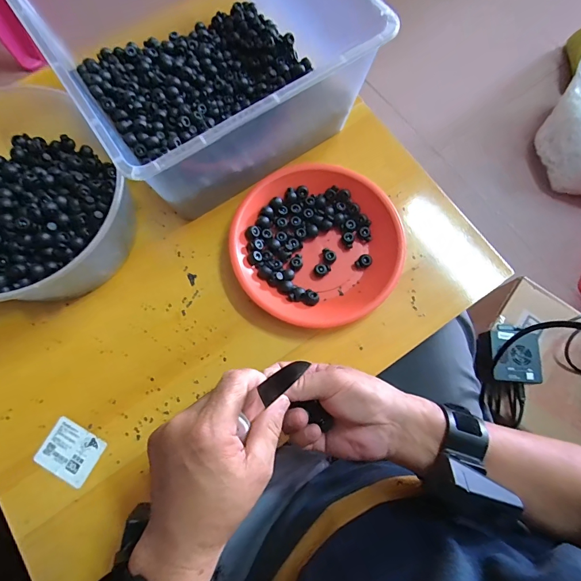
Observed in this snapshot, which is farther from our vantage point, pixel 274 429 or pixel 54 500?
pixel 54 500

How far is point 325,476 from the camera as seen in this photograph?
396 millimetres

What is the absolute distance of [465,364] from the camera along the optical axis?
1.479 ft

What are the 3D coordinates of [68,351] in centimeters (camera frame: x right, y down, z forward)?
(-24.9, 6.8, 40.5)

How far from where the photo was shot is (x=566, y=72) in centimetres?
100.7

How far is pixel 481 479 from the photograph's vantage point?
0.888 ft

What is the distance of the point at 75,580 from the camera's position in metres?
0.347

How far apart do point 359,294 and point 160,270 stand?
0.768 ft

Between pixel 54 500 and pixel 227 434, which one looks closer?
pixel 227 434

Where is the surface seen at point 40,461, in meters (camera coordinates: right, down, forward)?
(-0.258, 0.177, 0.373)

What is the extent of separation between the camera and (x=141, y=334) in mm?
409

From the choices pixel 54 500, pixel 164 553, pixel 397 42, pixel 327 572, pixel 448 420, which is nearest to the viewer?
pixel 164 553

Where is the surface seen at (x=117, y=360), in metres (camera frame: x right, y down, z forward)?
(-0.192, 0.078, 0.402)

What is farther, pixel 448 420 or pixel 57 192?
pixel 57 192

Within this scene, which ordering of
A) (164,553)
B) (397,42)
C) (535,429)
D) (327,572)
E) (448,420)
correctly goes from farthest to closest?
1. (397,42)
2. (535,429)
3. (448,420)
4. (327,572)
5. (164,553)

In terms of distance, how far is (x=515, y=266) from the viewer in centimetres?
99.4

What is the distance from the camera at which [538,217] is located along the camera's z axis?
3.109 ft

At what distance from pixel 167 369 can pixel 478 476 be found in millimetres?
310

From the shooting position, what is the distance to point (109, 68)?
44.9cm

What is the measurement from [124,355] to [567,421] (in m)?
0.634

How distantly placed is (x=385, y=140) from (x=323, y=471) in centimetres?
41.2

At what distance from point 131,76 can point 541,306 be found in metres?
0.687

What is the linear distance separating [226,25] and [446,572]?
632 millimetres
